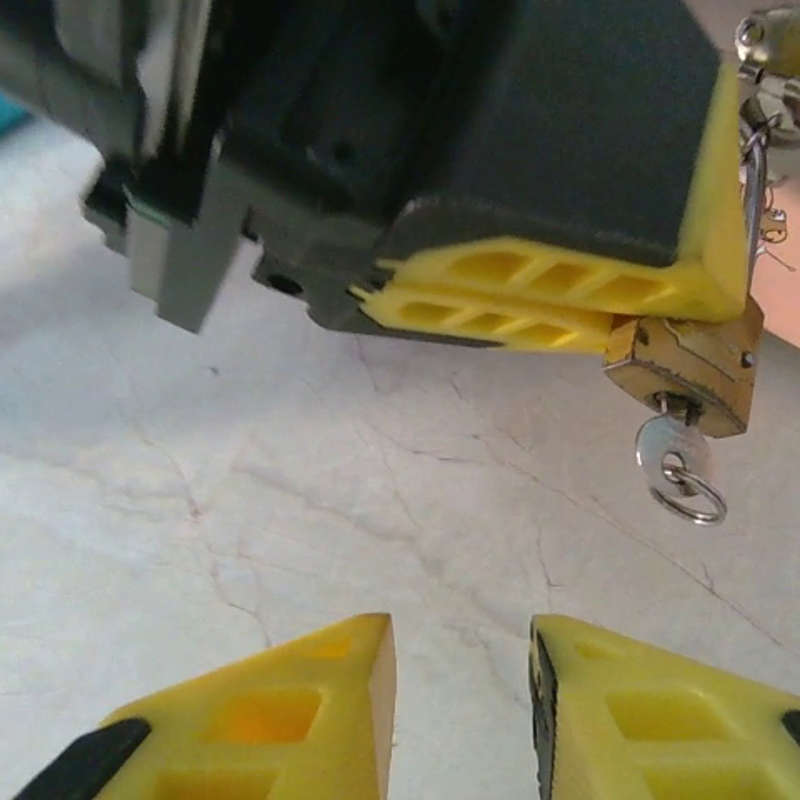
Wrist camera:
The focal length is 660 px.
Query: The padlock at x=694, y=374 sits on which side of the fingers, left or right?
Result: Right
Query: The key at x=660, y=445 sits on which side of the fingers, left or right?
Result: Right
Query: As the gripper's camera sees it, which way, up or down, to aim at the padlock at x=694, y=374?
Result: Up
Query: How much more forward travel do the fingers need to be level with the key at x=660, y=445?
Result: 0.029 metres
